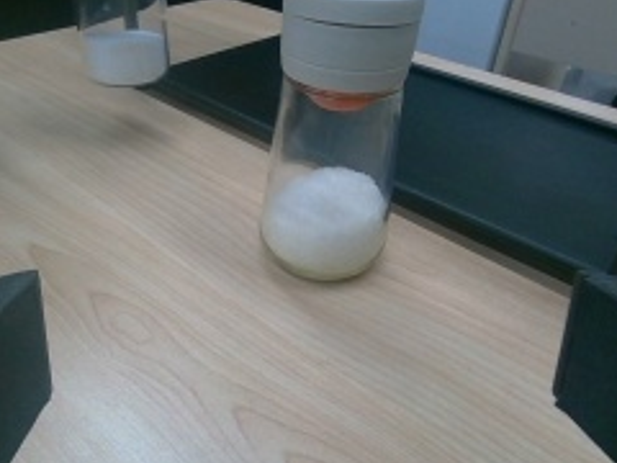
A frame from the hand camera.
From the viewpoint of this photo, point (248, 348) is 25.6 centimetres away.
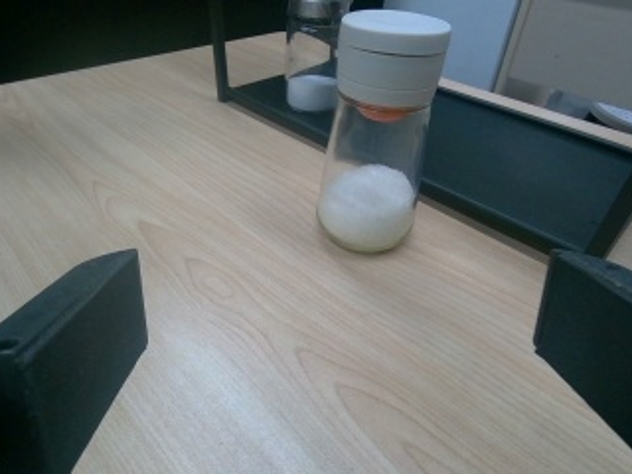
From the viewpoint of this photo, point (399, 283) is 27.9 centimetres away.
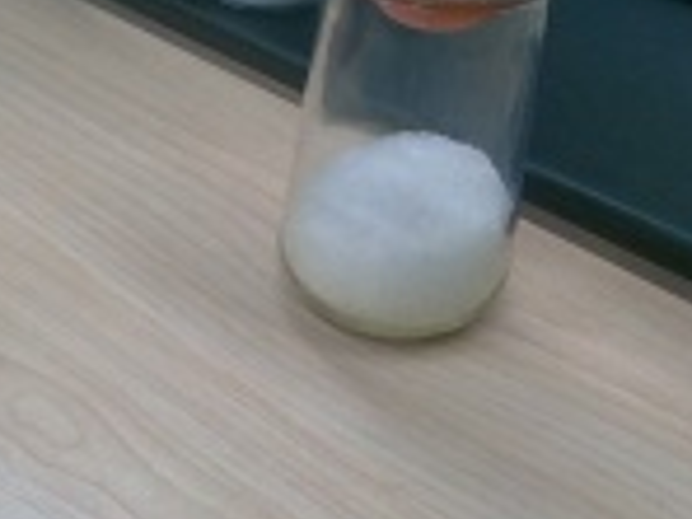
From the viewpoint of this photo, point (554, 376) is 29.8 centimetres away.
